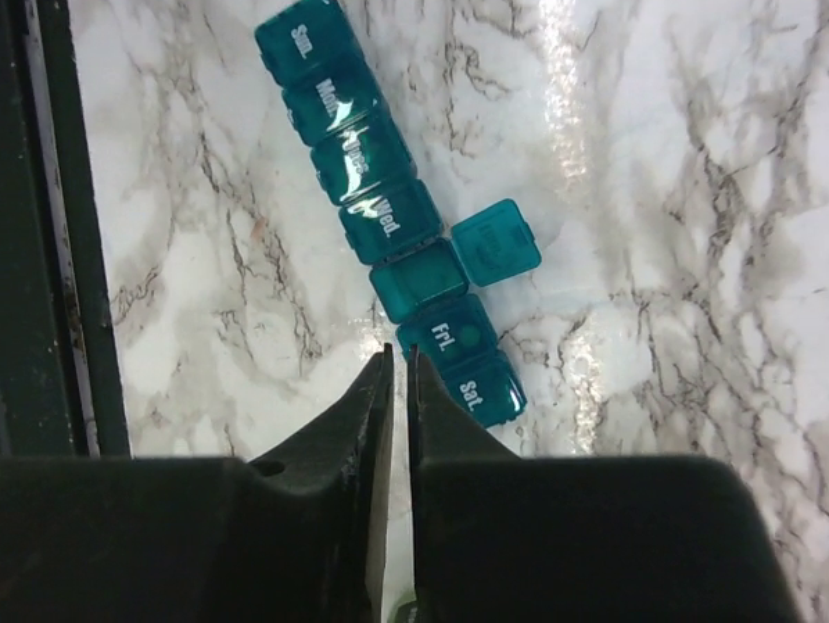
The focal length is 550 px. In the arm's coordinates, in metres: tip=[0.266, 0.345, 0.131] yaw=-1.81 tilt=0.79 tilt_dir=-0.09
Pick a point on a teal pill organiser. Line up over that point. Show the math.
Teal pill organiser: at (394, 217)
Spot straight below the gripper: (439, 319)
Error right in the picture ≈ -0.020 m
Error up in the picture ≈ 0.045 m
Picture right, in the arm's axes = (cos(yaw), sin(yaw)) = (cos(-1.81), sin(-1.81)) = (-0.237, -0.972)
Picture up, in the arm's axes = (-sin(yaw), cos(yaw)) = (0.972, -0.237)
Move = error right · picture right + error up · picture up = -0.020 · (-0.237, -0.972) + 0.045 · (0.972, -0.237) = (0.048, 0.009) m
Target = tip + move = (0.266, 0.345) + (0.048, 0.009) = (0.314, 0.354) m
Length of the move = √(0.048² + 0.009²) = 0.049 m
Lined up already (within 0.02 m)? 0.049 ≥ 0.02, so no
